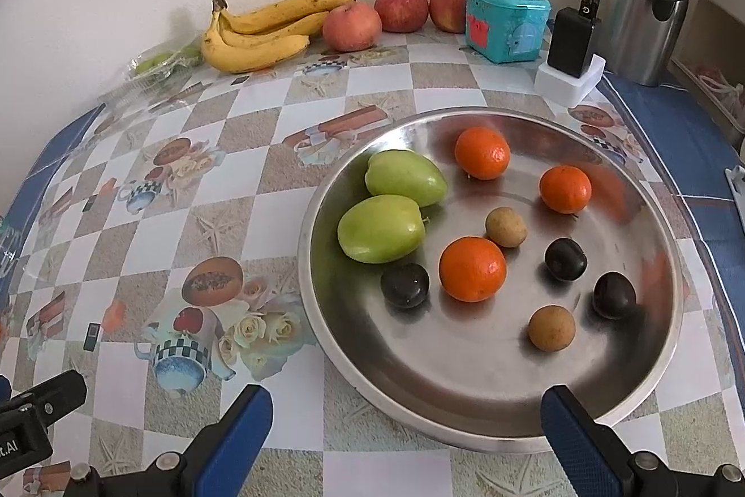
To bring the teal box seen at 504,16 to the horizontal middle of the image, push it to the left.
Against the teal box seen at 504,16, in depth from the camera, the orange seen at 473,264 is closer.
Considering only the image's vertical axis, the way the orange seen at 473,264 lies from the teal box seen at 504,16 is down.
